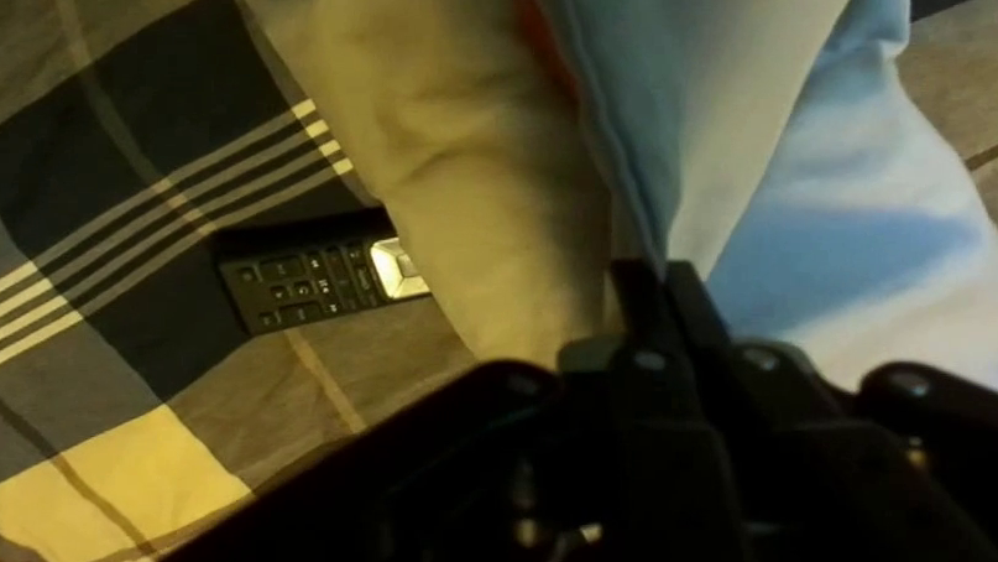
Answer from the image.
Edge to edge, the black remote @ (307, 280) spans two inches.
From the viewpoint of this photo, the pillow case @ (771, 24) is seven inches away.
